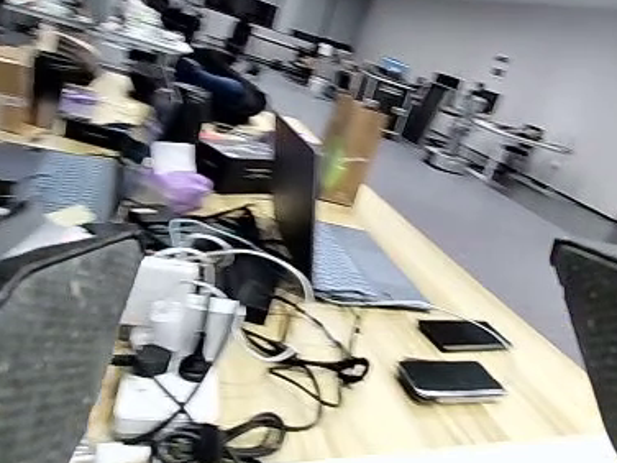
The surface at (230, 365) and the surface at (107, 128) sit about eight hundred forty-four millimetres from each other.
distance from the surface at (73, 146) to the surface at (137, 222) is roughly four hundred twenty-two millimetres
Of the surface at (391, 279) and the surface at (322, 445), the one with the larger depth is the surface at (391, 279).
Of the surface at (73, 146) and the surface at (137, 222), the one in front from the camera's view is the surface at (137, 222).
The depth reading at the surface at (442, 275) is one thousand seventy-two millimetres.
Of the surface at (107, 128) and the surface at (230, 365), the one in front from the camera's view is the surface at (230, 365).
